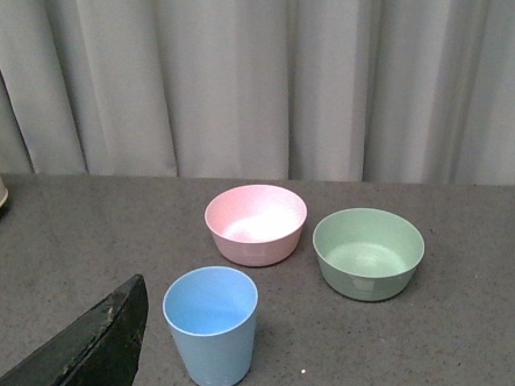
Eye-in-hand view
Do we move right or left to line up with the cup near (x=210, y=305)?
left

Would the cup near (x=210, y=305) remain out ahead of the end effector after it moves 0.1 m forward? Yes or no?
Yes

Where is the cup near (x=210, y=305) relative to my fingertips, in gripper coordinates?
0.080 m to the left, then 0.234 m down, then 0.229 m forward

